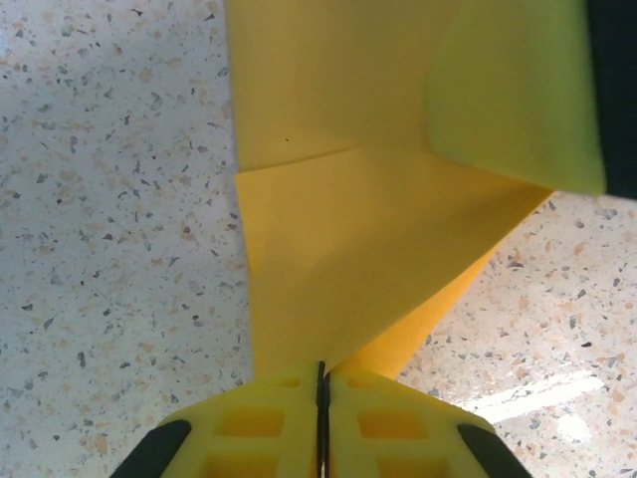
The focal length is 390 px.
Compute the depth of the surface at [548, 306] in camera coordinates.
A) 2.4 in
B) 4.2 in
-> B) 4.2 in
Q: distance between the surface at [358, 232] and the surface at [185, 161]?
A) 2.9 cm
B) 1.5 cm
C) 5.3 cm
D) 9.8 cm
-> C) 5.3 cm
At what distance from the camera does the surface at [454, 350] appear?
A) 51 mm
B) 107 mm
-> B) 107 mm
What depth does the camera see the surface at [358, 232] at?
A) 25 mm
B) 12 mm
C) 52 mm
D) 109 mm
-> D) 109 mm
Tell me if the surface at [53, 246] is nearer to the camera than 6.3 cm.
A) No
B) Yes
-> A) No
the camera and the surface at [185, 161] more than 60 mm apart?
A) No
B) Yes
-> B) Yes
